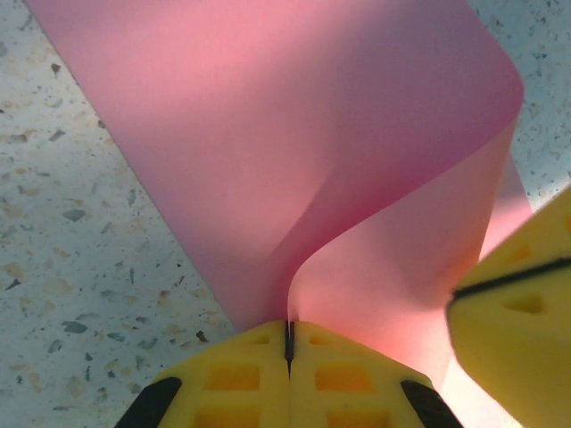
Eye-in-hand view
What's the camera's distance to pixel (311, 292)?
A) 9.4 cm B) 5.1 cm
A
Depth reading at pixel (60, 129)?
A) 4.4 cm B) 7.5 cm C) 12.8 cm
B
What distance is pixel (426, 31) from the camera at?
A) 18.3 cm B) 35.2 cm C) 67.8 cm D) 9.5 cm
D
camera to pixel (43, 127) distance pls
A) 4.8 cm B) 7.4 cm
B
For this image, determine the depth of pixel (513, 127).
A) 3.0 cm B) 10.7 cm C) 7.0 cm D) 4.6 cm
B
